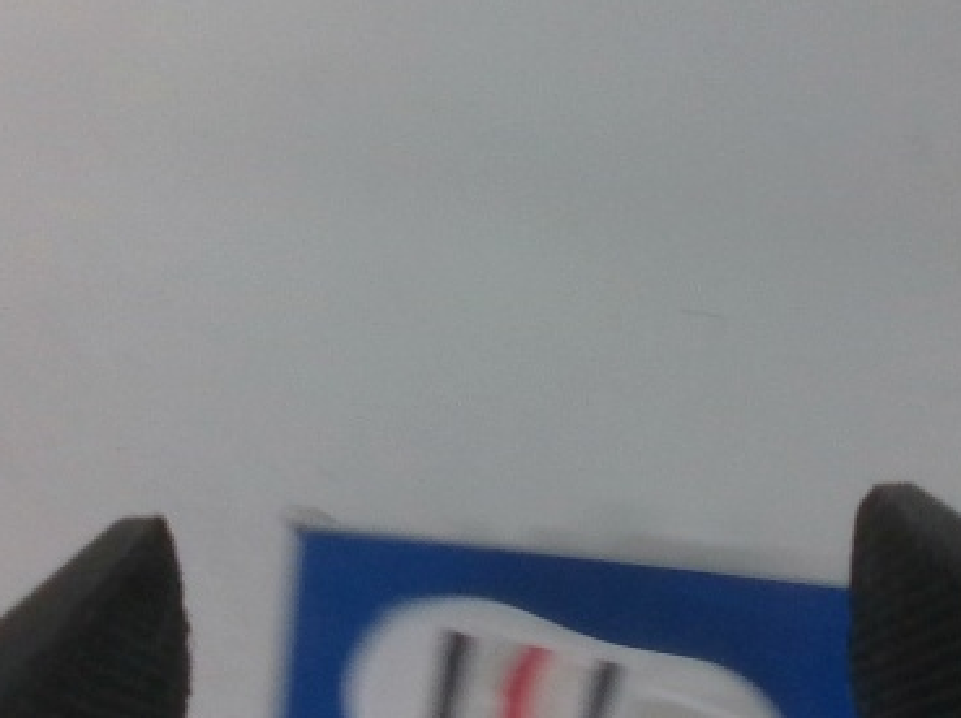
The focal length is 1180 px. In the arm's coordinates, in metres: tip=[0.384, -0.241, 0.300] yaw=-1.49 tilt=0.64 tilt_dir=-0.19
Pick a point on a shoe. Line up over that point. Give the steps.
Shoe: pixel (548, 695)
Spot straight below the gripper: (355, 603)
Error right in the image ≈ 0.062 m
Error up in the image ≈ -0.031 m
Image right, in the arm's axes = (cos(yaw), sin(yaw)) = (cos(-1.49), sin(-1.49)) = (0.081, -0.997)
Image up, in the arm's axes = (-sin(yaw), cos(yaw)) = (0.997, 0.081)
Move = error right × image right + error up × image up = 0.062 × (0.081, -0.997) + (-0.031) × (0.997, 0.081) = (-0.026, -0.064) m
New position = tip + move = (0.384, -0.241) + (-0.026, -0.064) = (0.358, -0.305) m
Distance to move = √((-0.026)² + (-0.064)²) = 0.069 m
Lined up before the move (within 0.02 m)? 0.069 ≥ 0.02, so no
